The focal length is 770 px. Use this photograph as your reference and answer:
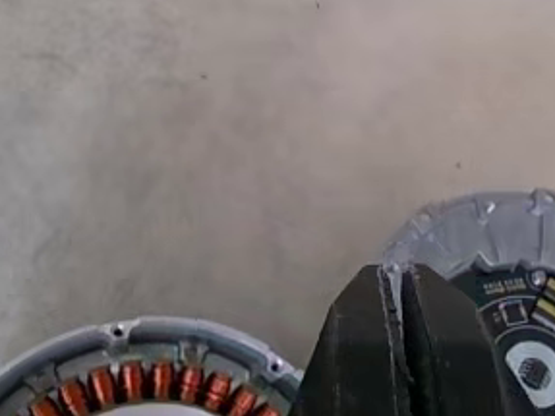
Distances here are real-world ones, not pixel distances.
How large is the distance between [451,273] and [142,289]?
0.074 metres

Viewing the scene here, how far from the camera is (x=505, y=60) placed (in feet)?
0.799

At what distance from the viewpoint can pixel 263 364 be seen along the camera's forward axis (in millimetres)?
162

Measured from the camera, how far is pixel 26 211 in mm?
186

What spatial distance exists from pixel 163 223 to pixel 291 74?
0.060m

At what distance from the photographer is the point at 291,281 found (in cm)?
19.8

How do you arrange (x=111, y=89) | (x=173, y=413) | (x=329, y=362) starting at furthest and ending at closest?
(x=111, y=89)
(x=173, y=413)
(x=329, y=362)

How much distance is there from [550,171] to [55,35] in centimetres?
15.1

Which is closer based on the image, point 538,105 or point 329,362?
point 329,362

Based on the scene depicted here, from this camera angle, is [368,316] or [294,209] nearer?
[368,316]

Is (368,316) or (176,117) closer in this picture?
(368,316)

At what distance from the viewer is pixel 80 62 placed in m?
0.205

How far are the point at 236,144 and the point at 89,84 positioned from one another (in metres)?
0.042

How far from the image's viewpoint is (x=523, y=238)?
0.183 metres

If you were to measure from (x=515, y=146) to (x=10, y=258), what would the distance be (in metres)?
0.148

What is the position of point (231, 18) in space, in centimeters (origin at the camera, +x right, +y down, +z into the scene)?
(-1.3, -5.6, 22.3)

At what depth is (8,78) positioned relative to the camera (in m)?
0.197

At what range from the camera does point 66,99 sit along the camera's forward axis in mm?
200

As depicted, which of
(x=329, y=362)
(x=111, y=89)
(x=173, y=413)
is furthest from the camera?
(x=111, y=89)

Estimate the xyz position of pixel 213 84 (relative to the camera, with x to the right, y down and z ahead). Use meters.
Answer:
(-0.018, -0.035, 0.213)

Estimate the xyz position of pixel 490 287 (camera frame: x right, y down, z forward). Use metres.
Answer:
(0.050, 0.019, 0.180)

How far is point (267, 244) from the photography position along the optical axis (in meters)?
0.200

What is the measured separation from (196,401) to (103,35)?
0.343ft
